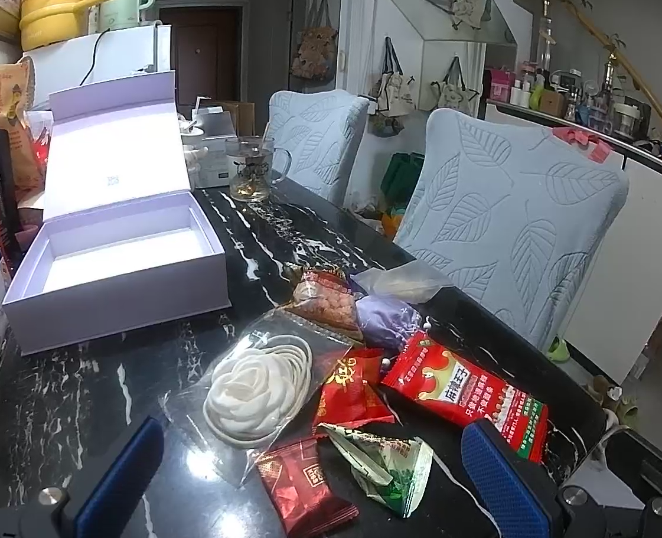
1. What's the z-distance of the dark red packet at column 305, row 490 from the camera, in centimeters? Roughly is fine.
17
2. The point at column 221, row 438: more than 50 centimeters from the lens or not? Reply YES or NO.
NO
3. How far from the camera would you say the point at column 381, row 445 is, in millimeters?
186
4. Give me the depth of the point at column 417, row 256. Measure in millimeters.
725
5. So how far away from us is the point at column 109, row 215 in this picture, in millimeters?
429
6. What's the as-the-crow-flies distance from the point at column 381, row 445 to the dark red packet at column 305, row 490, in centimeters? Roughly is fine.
5
